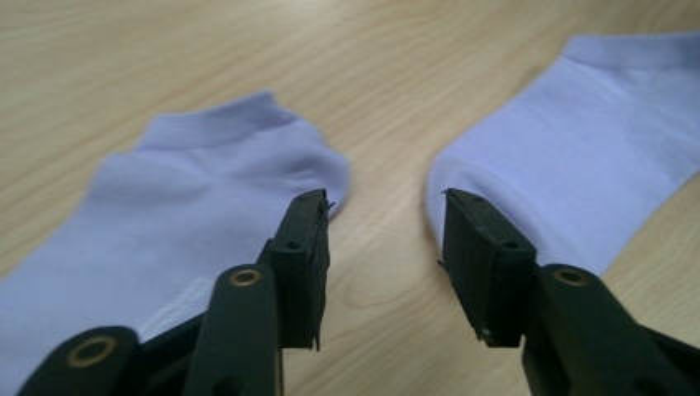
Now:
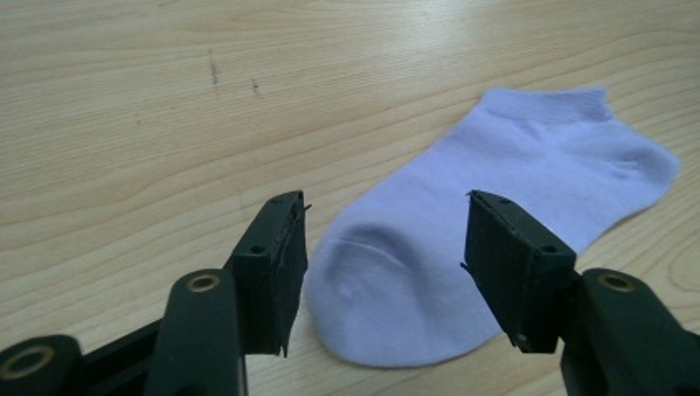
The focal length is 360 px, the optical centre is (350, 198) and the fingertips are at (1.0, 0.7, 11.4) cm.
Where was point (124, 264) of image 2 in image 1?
out of view
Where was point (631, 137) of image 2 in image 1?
[299, 144]
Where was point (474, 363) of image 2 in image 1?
out of view
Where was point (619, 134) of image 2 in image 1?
[291, 141]
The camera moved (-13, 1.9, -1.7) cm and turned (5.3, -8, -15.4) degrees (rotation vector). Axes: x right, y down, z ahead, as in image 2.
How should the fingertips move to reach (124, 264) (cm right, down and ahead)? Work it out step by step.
In image 1: out of view, so can't triangulate
Depth by eye ~ 15.2 cm
Right of the camera = (x - centre x) * depth / focal length = (124 - 350) * 15.2 / 360 = -9.5 cm
Down from the camera = (y - centre y) * depth / focal length = (264 - 198) * 15.2 / 360 = 2.8 cm
From the fingertips = (right, down, depth) - fingertips = (-9.5, 2.8, 15.2) - (1.0, 0.7, 11.4) = (-10.5, 2.1, 3.8) cm
If I closed now, would that point be between the fingertips? no
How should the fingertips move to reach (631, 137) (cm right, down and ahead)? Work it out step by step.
In image 1: (299, 144)
Lens distortion: small
Without the rotation = (299, 144) rotated by (-5.3, 8, 15.4) degrees = (361, 173)
Shift in x = 361 - 631 = -270 px
Pixels from centre = 361 - 350 = 11 px
Depth = (focal length * move right - pixels from centre * move ahead) / shift = (360 * (-13) - 11 * (-1.7)) / (-270) = (-4680 - (-18.7)) / (-270) = -4661.3 / (-270) = 17.3 cm
Right of the camera ~ 13.7 cm
Down from the camera ~ -3.0 cm
From the fingertips = (right, down, depth) - fingertips = (13.7, -3.0, 17.3) - (1.0, 0.7, 11.4) = (12.7, -3.7, 5.9) cm
If I closed now, would that point be between the fingertips? no
